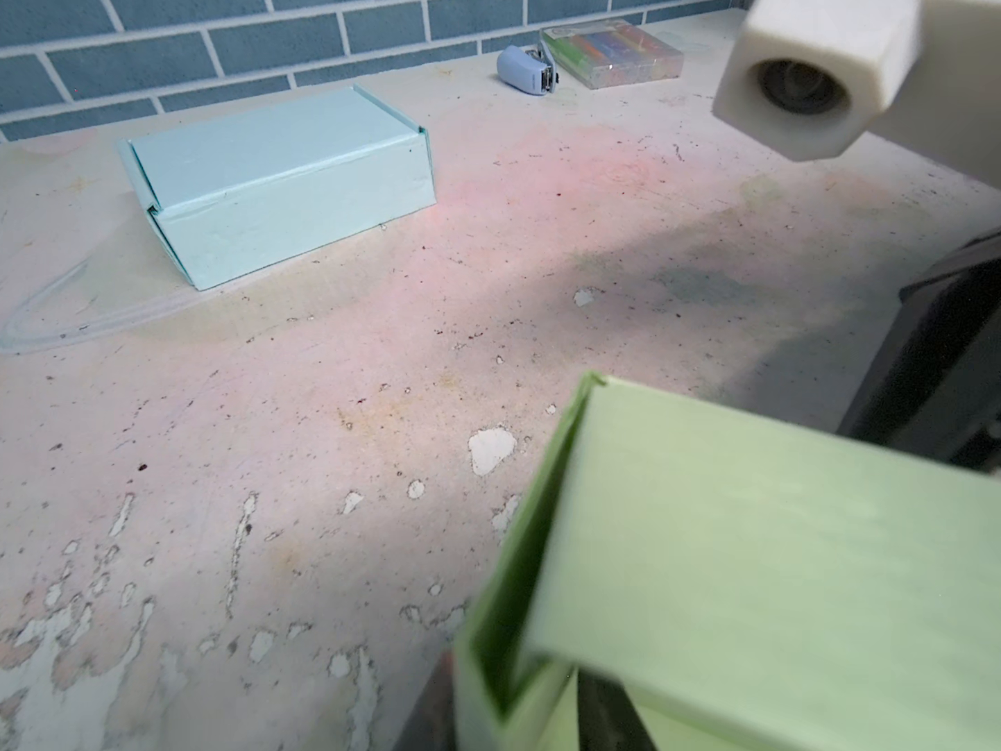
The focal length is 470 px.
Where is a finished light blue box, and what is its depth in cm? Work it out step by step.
Position in the image: (255, 186)
Opposite edges: (148, 218), (429, 151)
Size in pixels = sqrt((429 - 148)^2 + (218 - 151)^2) = 289 px
Real size ≈ 15.1 cm
Distance from the camera = focal length * real size / size in pixels = 470 * 15.1 / 289 = 24.6 cm
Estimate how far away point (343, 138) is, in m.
0.278
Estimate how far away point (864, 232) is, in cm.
28.5
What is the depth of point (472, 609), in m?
0.148
